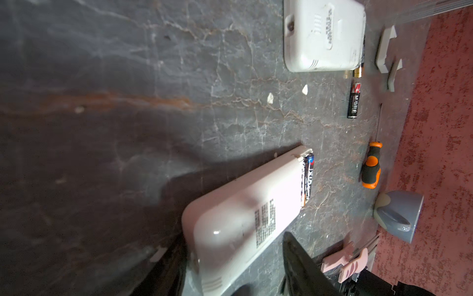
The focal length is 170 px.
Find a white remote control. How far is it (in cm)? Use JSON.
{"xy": [243, 210], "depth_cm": 9.3}
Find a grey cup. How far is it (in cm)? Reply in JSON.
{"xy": [399, 217], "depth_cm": 38.3}
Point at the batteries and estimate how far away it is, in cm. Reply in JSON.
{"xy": [307, 179], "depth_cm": 14.5}
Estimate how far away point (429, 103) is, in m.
0.534
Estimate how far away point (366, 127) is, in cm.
28.9
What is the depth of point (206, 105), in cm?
9.2
